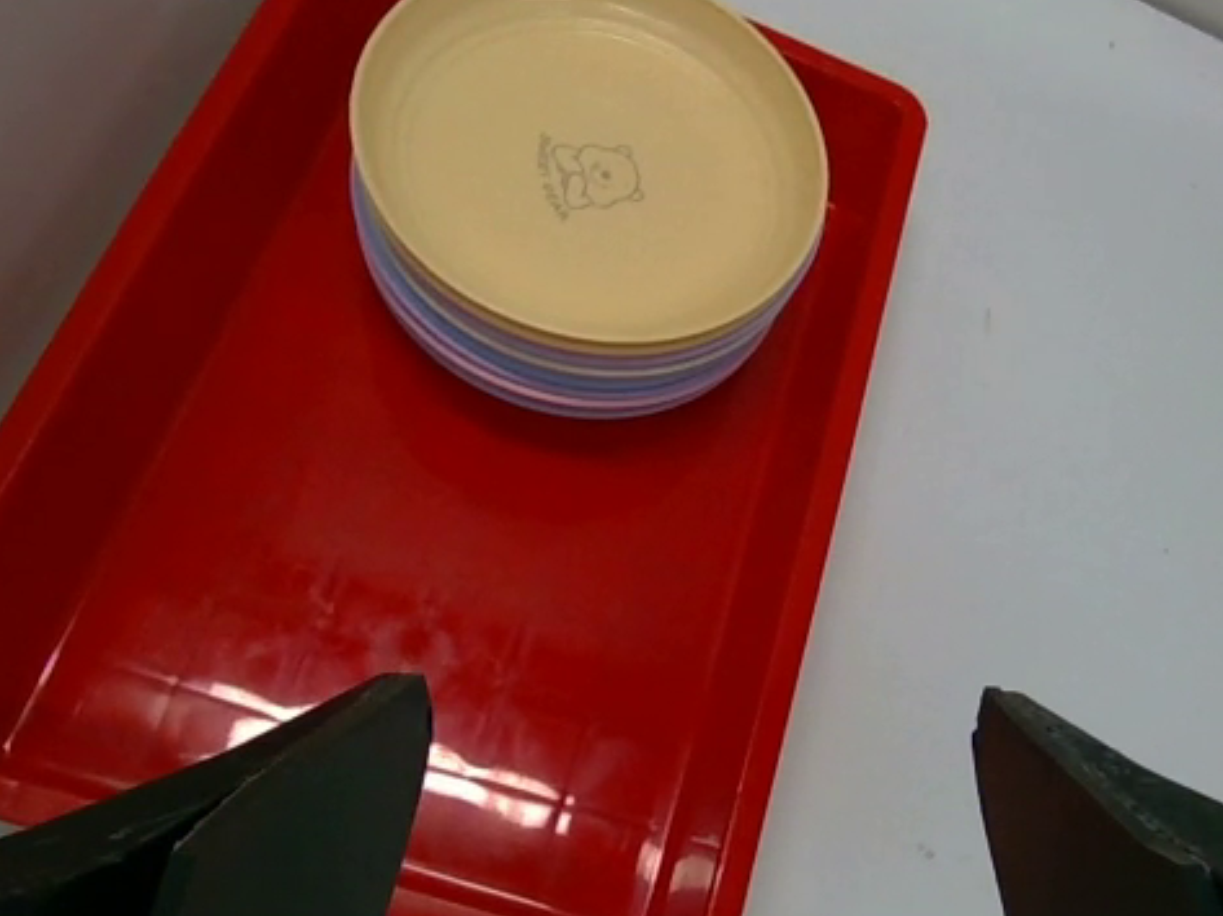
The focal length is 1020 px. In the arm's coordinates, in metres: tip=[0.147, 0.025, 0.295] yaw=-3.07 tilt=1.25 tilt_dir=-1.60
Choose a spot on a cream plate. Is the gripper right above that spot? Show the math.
Cream plate: pixel (590, 148)
Going straight down, the gripper lands at: (522, 869)
Offset right in the picture ≈ -0.003 m
Offset up in the picture ≈ 0.299 m
Picture right, in the arm's axes = (cos(yaw), sin(yaw)) = (cos(-3.07), sin(-3.07)) = (-0.997, -0.072)
Picture up, in the arm's axes = (-sin(yaw), cos(yaw)) = (0.072, -0.997)
Move = offset right · picture right + offset up · picture up = -0.003 · (-0.997, -0.072) + 0.299 · (0.072, -0.997) = (0.025, -0.298) m
Goal = tip + move = (0.147, 0.025) + (0.025, -0.298) = (0.172, -0.273) m
Length of the move = √(0.025² + (-0.298)²) = 0.299 m
Lined up (within 0.02 m)? 0.299 ≥ 0.02, so no
